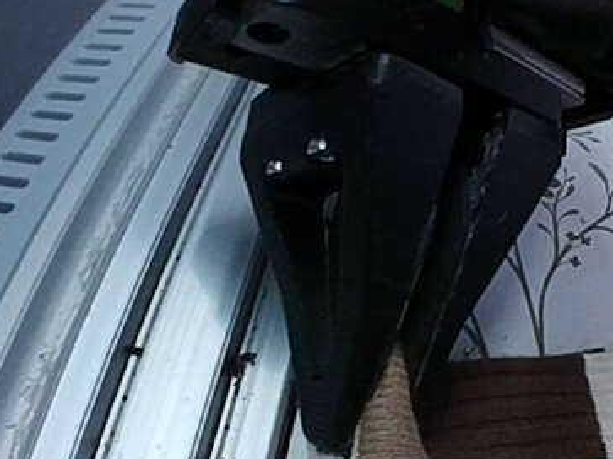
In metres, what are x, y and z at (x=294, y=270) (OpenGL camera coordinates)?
(-0.003, -0.009, -0.130)

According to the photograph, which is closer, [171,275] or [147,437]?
[147,437]

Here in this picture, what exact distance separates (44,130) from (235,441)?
0.435 feet

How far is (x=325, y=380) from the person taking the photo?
115 mm

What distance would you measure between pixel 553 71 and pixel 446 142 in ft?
0.140

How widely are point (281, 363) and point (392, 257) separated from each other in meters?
0.057

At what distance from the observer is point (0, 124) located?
7.73 inches

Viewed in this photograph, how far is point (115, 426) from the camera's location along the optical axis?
0.133 meters

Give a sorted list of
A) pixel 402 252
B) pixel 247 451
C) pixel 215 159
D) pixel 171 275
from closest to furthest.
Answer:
pixel 402 252, pixel 247 451, pixel 171 275, pixel 215 159

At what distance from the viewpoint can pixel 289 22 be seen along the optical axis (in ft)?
0.310

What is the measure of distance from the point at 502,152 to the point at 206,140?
0.114 m

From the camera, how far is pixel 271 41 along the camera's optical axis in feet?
0.334

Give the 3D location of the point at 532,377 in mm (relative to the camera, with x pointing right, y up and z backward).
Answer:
(59, -38, -139)

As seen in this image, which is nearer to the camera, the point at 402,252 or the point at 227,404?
the point at 402,252

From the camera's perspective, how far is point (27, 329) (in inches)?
5.76

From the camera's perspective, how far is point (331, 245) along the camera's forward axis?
0.428 ft

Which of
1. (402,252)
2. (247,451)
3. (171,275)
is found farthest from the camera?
(171,275)

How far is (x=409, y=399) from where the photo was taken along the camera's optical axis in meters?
0.112

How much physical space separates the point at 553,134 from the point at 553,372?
0.065 meters

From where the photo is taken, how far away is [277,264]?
13.4 centimetres

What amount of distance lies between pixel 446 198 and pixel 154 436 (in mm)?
89

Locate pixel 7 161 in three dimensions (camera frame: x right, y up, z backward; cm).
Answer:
(-10.5, 2.6, -18.5)

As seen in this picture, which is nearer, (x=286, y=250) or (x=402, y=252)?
(x=402, y=252)
